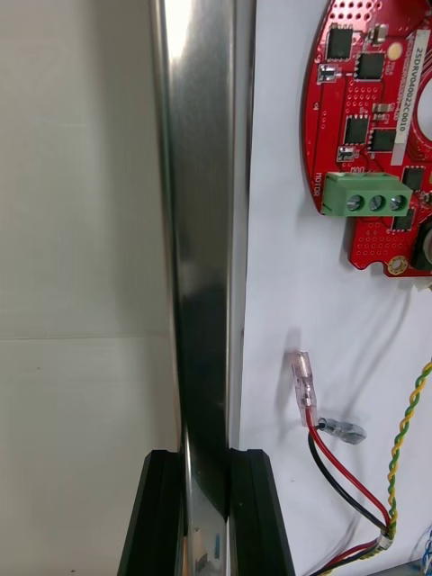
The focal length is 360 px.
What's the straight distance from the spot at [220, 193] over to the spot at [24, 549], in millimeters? 209 millimeters
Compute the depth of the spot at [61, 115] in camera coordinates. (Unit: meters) 0.101 meters
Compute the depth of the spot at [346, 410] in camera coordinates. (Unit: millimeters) 171 millimeters
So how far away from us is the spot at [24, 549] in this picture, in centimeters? 17.7 centimeters
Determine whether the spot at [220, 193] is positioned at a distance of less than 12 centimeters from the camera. yes
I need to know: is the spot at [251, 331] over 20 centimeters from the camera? no
